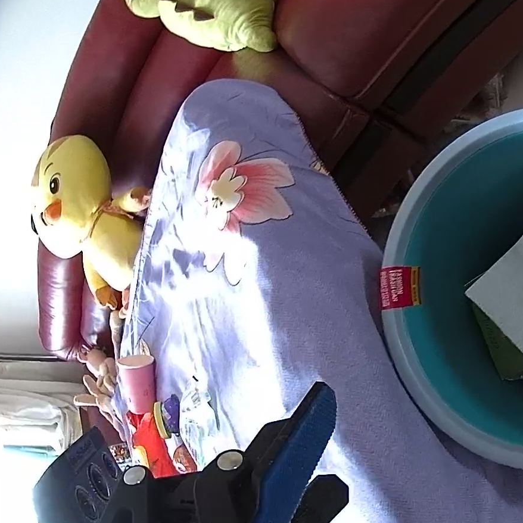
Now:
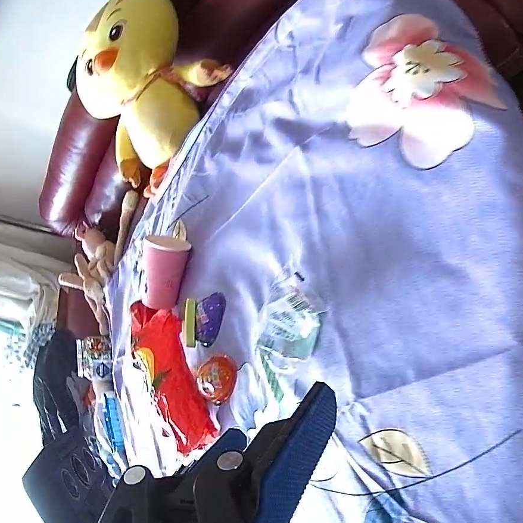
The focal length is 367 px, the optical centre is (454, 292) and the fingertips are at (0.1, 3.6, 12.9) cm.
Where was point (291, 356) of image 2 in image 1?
[206, 436]
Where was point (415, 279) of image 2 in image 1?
[243, 370]
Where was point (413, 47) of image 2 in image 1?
[215, 181]
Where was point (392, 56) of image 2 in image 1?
[207, 192]
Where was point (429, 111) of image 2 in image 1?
[228, 236]
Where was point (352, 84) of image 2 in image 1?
[195, 218]
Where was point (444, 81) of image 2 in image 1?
[230, 210]
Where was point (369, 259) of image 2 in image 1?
[226, 358]
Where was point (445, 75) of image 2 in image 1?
[231, 203]
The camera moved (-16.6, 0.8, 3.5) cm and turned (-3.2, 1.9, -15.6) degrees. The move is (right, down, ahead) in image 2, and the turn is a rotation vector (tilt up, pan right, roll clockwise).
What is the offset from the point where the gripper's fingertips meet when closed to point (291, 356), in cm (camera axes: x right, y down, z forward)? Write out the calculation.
Match in image 1: (206, 436)
Lens distortion: too large to triangulate
Depth: about 25.8 cm
Right of the camera: about -12.4 cm
Down from the camera: about 4.9 cm
From the fingertips = (right, down, depth) - fingertips = (-12.4, 4.9, 25.8) - (0.1, 3.6, 12.9) = (-12.5, 1.3, 12.9) cm
Would closing now pinch that exact spot? no
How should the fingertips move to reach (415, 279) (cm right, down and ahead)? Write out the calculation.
Match in image 1: (243, 370)
Lens distortion: too large to triangulate
Depth: about 21.9 cm
Right of the camera = (x - centre x) * depth / focal length = (415 - 454) * 21.9 / 367 = -2.3 cm
Down from the camera = (y - centre y) * depth / focal length = (279 - 292) * 21.9 / 367 = -0.8 cm
From the fingertips = (right, down, depth) - fingertips = (-2.3, -0.8, 21.9) - (0.1, 3.6, 12.9) = (-2.4, -4.4, 9.0) cm
Would closing now pinch that exact spot? no
